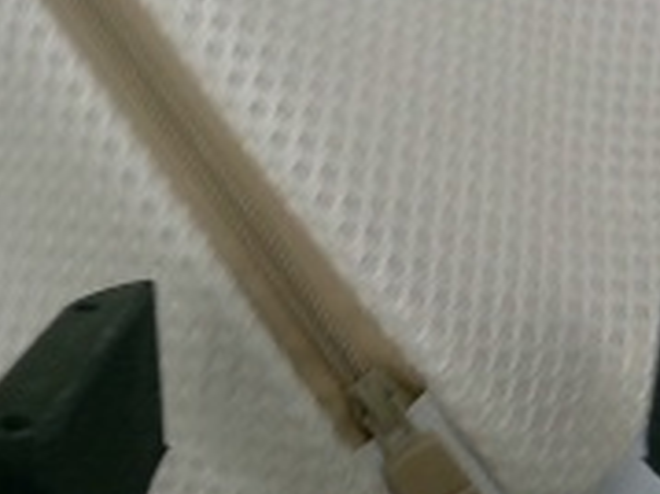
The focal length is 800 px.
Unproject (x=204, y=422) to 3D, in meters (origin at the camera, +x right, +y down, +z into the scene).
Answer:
(-0.020, 0.029, 0.129)

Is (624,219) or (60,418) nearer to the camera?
(60,418)

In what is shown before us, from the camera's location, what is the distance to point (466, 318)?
0.137 meters

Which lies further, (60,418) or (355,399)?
(355,399)

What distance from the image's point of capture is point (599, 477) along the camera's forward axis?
13.7cm

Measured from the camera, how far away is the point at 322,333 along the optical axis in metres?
0.136

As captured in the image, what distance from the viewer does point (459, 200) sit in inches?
5.61

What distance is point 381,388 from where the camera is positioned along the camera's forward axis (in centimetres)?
13.2

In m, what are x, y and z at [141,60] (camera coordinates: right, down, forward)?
(-0.033, -0.033, 0.145)

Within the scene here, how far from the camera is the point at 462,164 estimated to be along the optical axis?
0.145 metres

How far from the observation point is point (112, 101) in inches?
5.73

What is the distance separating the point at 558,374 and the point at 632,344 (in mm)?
13

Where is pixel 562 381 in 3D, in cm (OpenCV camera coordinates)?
(4.0, 2.3, 13.7)

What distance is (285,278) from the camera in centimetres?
13.7

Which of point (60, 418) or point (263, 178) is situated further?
point (263, 178)

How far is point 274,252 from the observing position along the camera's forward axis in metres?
0.138

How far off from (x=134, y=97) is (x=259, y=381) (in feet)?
0.183

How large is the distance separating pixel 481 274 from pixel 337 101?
4.0 centimetres

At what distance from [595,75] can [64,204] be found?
10.1cm

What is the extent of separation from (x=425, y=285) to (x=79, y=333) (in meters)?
0.069
